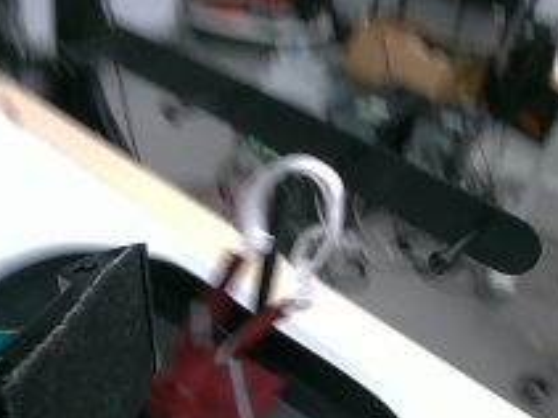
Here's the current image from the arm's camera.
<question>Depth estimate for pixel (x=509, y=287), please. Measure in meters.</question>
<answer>1.579m.</answer>
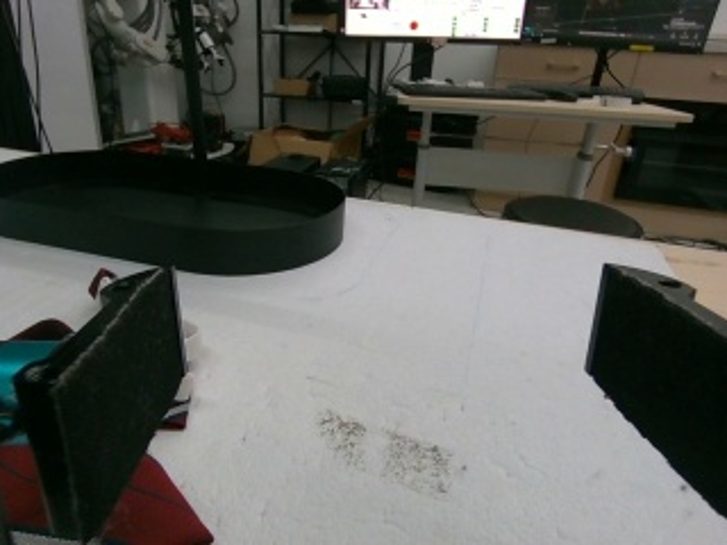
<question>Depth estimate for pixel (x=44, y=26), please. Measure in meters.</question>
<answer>1.977m.</answer>
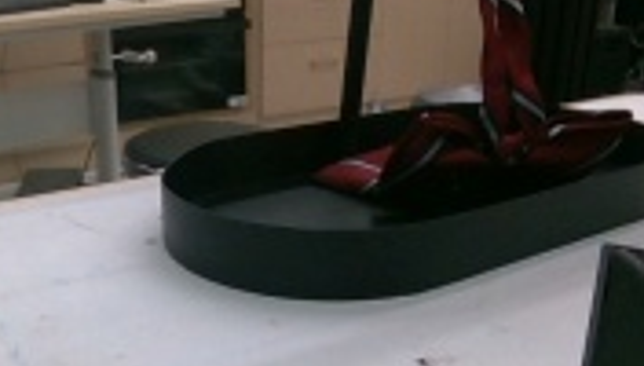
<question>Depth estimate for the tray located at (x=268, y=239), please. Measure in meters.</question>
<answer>0.312m.</answer>
